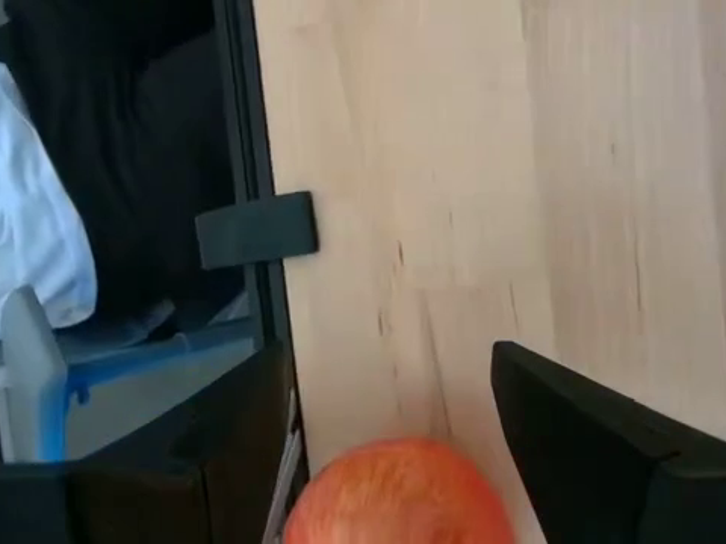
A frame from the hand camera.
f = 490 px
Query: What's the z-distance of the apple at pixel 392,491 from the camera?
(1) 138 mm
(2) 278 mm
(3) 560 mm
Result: (1) 138 mm
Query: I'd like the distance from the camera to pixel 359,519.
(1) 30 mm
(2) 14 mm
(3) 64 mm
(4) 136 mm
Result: (4) 136 mm
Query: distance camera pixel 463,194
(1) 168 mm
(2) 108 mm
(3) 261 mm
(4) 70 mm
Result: (1) 168 mm
